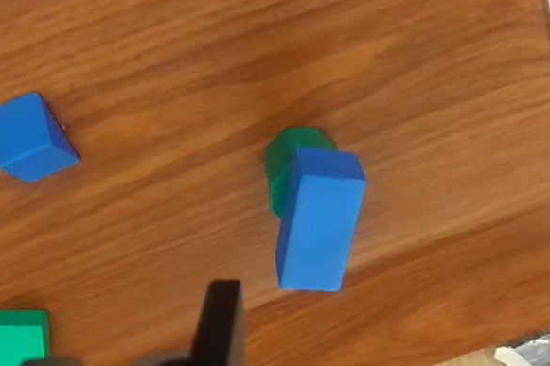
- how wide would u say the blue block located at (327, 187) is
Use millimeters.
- About 34 millimeters.
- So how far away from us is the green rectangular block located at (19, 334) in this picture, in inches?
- About 15.1 inches.
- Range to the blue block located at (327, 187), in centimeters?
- About 29.6 centimeters.
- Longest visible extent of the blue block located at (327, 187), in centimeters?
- About 6.5 centimeters.
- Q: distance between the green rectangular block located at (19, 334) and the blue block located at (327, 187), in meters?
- About 0.204 meters.
